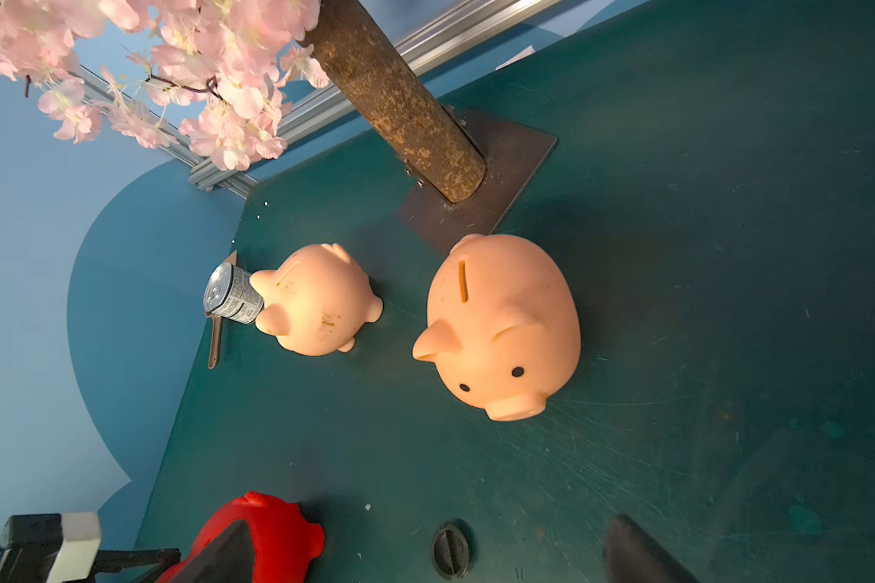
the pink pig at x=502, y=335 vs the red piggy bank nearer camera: the pink pig
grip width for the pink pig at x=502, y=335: 10.7 centimetres
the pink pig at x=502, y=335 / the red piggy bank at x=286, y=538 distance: 27.1 centimetres
